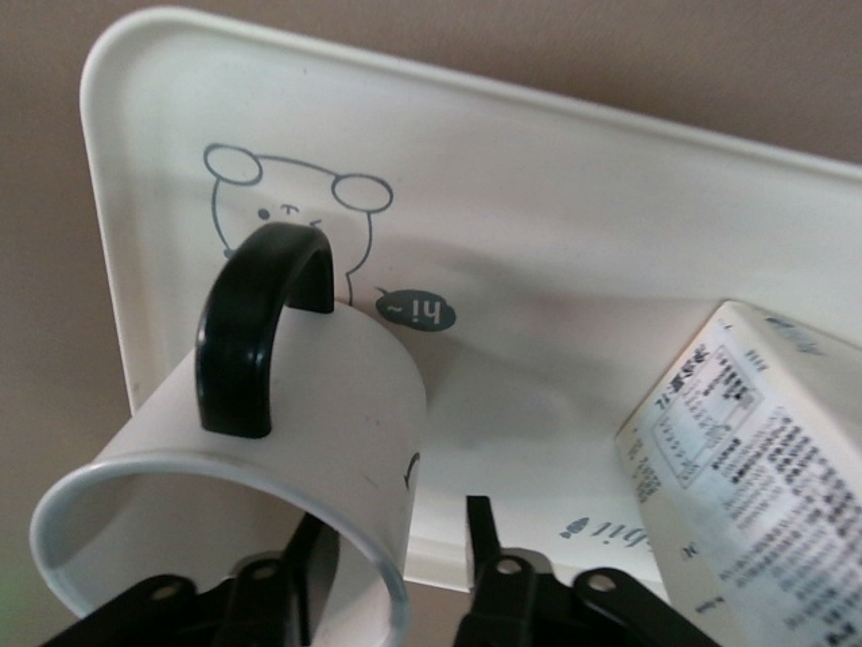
move needed by the fingertips to reach the white cup at (323, 405), gripper frame
Answer in inches. Reply in plain English.
Answer: 0.7 inches to the left, 1.8 inches up and 1.1 inches back, gripper frame.
Could you work out how far sideways the hand has to go to line up with the tray at (566, 202)? Answer in inches. Tell me briefly.
Answer: 2.0 inches to the right.
Are my finger tips less than 2.5 inches off from the milk at (753, 472)? True or false?
Answer: false
Gripper-frame vertical error to the tray at (566, 202)? Answer in inches. Answer in a sentence.
Answer: The tray at (566, 202) is 4.0 inches up.
